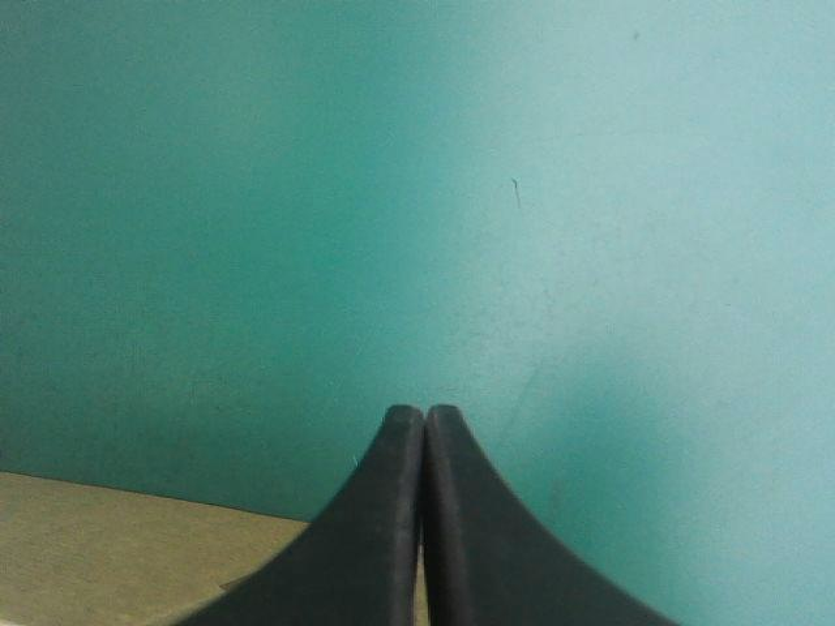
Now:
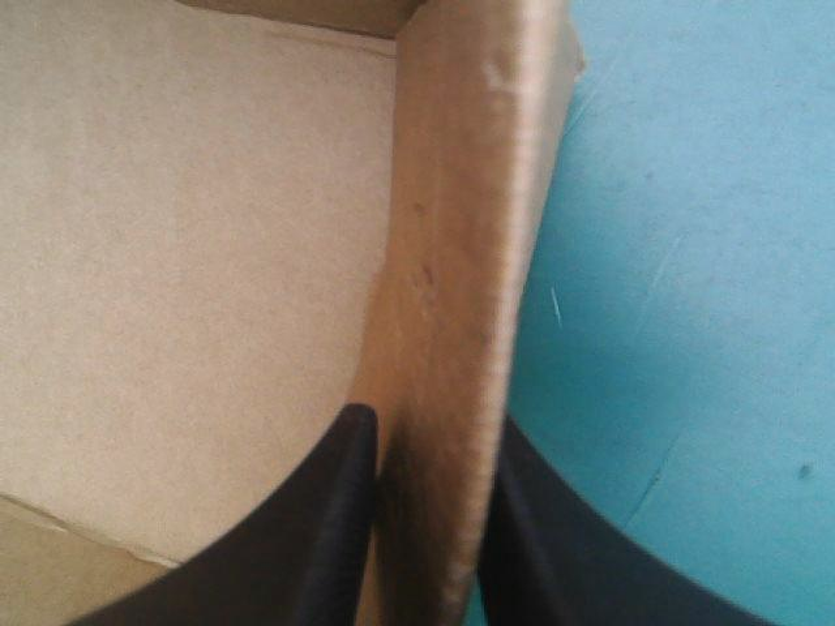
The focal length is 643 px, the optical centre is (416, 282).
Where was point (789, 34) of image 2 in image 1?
[450, 305]
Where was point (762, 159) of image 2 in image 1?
[446, 371]
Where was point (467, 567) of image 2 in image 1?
moved
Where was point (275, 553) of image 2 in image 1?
on the gripper
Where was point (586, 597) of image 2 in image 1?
on the gripper
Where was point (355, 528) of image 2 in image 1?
on the gripper
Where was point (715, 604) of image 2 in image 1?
on the gripper
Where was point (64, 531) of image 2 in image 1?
out of view
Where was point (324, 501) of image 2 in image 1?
on the gripper
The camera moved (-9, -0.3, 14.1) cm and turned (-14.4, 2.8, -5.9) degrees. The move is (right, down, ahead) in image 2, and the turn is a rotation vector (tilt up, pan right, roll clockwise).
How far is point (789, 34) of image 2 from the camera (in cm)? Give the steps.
Same point in image 1: (450, 305)
Lens distortion: small
Corrected for the turn = (450, 305) rotated by (14.4, -2.8, 5.9) degrees = (425, 143)
Parallax in x = 425 - 789 = -364 px
Pixels from centre = 425 - 416 = 9 px
Depth = (focal length × move right - pixels from centre × move ahead) / parallax = (643 × (-9) - 9 × 14.1) / (-364) = (-5787 - 126.9) / (-364) = -5913.9 / (-364) = 16.2 cm
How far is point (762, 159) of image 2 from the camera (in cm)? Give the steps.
Same point in image 1: (446, 371)
Lens distortion: small
Corrected for the turn = (446, 371) rotated by (14.4, -2.8, 5.9) degrees = (413, 210)
Parallax in x = 413 - 762 = -349 px
Pixels from centre = 413 - 416 = -3 px
Depth = (focal length × move right - pixels from centre × move ahead) / parallax = (643 × (-9) - (-3) × 14.1) / (-349) = (-5787 - (-42.3)) / (-349) = -5744.7 / (-349) = 16.5 cm
